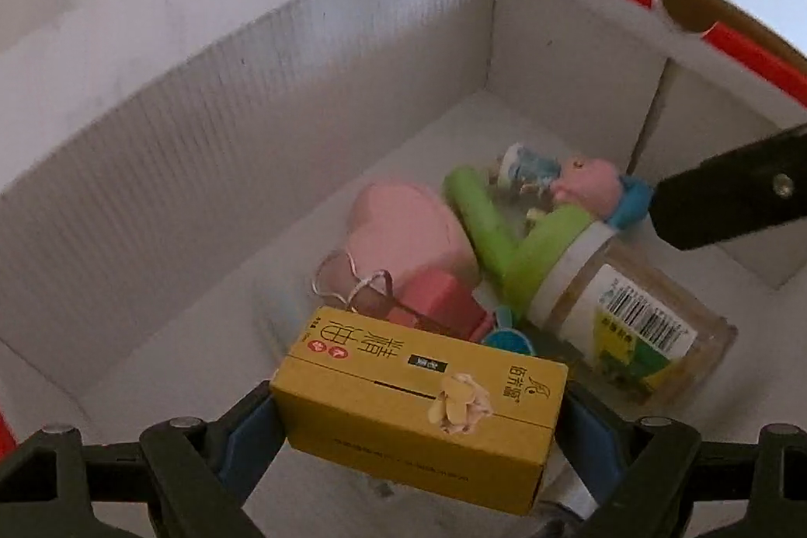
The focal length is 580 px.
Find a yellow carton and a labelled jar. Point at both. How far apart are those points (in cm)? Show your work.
Yellow carton: at (426, 403), depth ~ 12.2 cm
Labelled jar: at (627, 332), depth ~ 17.1 cm
Difference across the image ~ 6.3 cm
Depth difference = 17.1 - 12.2 = 4.9 cm
Distance = sqrt(difference across the image**2 + depth difference**2) = sqrt(6.3**2 + 4.9**2) = 8.0 cm
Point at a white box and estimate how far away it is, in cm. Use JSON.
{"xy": [239, 138], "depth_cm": 20.3}
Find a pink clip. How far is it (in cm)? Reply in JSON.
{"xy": [439, 298], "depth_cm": 20.2}
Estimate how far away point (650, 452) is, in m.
0.086
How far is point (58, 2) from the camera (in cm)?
84.8
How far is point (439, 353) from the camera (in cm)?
13.1
